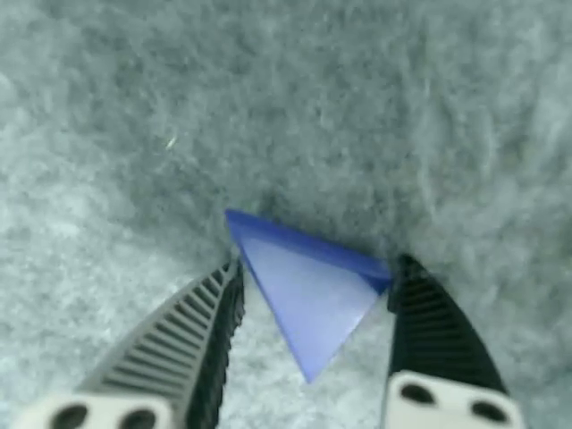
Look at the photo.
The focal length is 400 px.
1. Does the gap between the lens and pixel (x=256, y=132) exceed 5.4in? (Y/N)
N.
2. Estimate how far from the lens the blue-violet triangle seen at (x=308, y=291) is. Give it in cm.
Looks like 11.1cm.
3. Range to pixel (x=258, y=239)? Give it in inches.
About 4.1in from the camera.
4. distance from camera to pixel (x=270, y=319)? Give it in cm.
It's roughly 12.4cm from the lens.
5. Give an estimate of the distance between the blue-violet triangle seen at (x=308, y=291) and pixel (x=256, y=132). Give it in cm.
Around 4.5cm, point to point.
